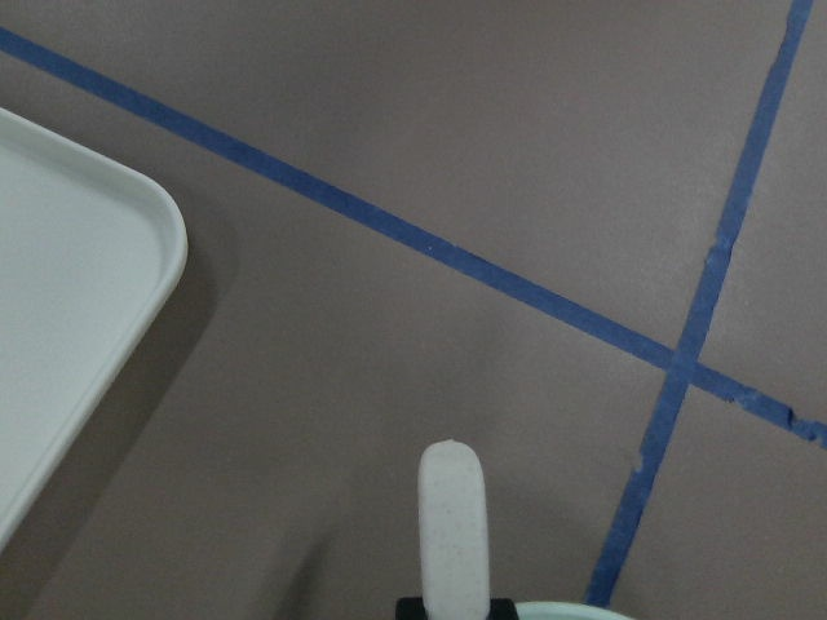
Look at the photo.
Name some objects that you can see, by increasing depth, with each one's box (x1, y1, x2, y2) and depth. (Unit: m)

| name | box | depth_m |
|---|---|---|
| white plastic tray | [0, 108, 186, 549] | 0.235 |
| blue tape | [693, 366, 827, 448] | 0.242 |
| blue tape | [585, 0, 811, 607] | 0.243 |
| blue tape | [0, 27, 672, 368] | 0.246 |

